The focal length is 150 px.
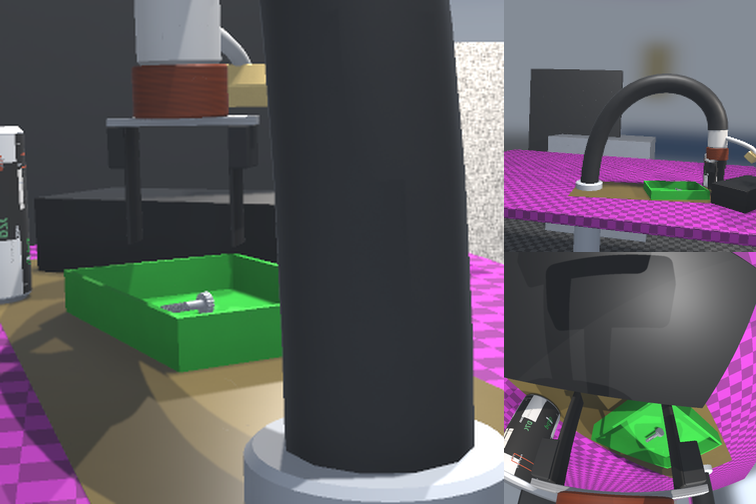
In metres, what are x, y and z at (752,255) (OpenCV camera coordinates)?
(0.119, -0.120, 0.081)

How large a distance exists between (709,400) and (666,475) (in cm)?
33.2

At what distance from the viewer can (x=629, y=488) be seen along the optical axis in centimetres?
50.2

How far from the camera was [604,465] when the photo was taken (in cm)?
33.9

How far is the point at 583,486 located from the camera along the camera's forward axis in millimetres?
530

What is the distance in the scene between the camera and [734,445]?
0.30 m

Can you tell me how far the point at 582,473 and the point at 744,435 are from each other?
0.47 metres

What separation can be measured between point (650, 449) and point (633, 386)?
0.22m

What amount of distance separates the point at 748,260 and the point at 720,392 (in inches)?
6.65

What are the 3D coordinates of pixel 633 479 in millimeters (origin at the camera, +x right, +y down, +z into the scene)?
(10, 330, 422)

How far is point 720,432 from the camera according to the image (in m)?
0.25

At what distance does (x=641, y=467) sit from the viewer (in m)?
0.34

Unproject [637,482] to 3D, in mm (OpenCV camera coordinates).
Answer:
(25, 355, 440)

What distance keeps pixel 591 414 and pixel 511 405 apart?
15.3cm

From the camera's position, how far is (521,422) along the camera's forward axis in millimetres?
148

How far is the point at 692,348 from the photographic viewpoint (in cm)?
8.2

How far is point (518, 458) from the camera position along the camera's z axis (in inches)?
4.61
